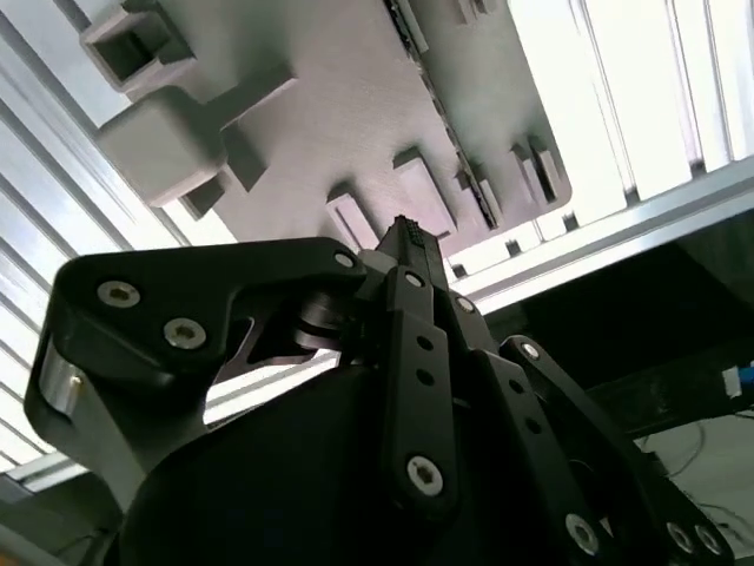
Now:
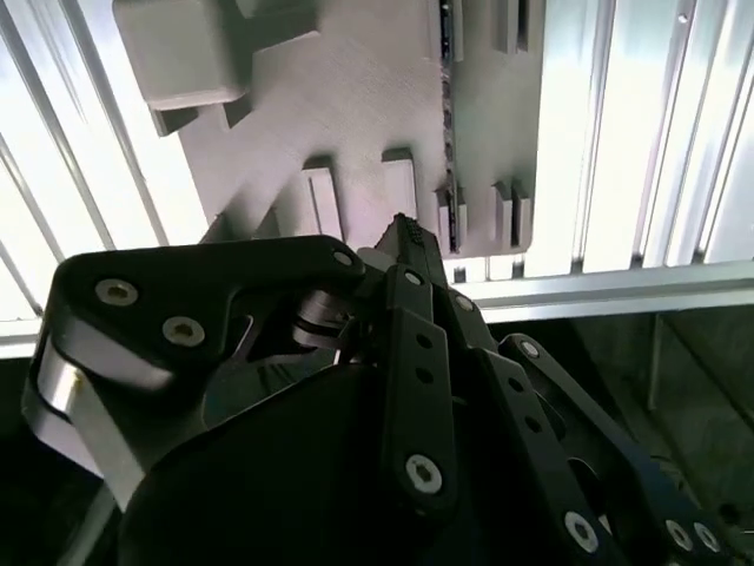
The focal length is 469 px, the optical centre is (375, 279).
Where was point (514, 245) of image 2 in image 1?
[551, 201]
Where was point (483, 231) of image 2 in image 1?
[518, 197]
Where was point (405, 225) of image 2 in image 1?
[406, 227]
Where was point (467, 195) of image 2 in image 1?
[487, 169]
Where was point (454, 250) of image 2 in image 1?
[492, 226]
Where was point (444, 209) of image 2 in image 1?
[467, 191]
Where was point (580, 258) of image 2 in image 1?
[633, 188]
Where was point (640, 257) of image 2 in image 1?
[700, 163]
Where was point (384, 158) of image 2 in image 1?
[395, 165]
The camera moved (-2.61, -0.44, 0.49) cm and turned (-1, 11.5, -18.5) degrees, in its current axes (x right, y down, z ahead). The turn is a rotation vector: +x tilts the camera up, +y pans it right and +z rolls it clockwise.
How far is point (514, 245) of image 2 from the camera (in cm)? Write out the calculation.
Same point in image 1: (551, 201)
Lens distortion: small
Corrected for the turn = (551, 201) rotated by (1, -11.5, 18.5) degrees = (467, 239)
Shift in x = 467 − 514 = -47 px
Pixels from centre = 467 − 375 = 92 px
Depth = (focal length × move right − pixels from centre × move ahead) / shift = (469 × (-2.61) − 92 × 0.49) / (-47) = (-1224.09 − 45.08) / (-47) = -1269.17 / (-47) = 27.0 cm
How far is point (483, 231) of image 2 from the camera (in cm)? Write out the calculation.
Same point in image 1: (518, 197)
Lens distortion: small
Corrected for the turn = (518, 197) rotated by (1, -11.5, 18.5) degrees = (440, 225)
Shift in x = 440 − 483 = -43 px
Pixels from centre = 440 − 375 = 65 px
Depth = (focal length × move right − pixels from centre × move ahead) / shift = (469 × (-2.61) − 65 × 0.49) / (-43) = (-1224.09 − 31.85) / (-43) = -1255.94 / (-43) = 29.2 cm
